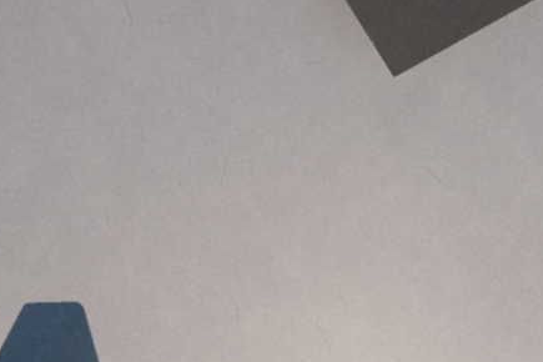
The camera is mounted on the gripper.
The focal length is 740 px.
Along the approach axis only, how far from the fingertips to the point at (54, 44) (centimetres)? Tell me briefly. -> 24.4 centimetres.
How far ahead of your fingertips is the point at (71, 76), counting only the way the gripper faces (centimetres)? Tell me briefly. -> 24.4 centimetres or so.
In which lateral direction, left or right, does the point at (190, 207) sit relative to the gripper? Tell me briefly. -> The point at (190, 207)? left.
lateral offset of the point at (71, 76) from the gripper fingers (centimetres)? Answer in a sentence. -> It comes to 13.7 centimetres left.
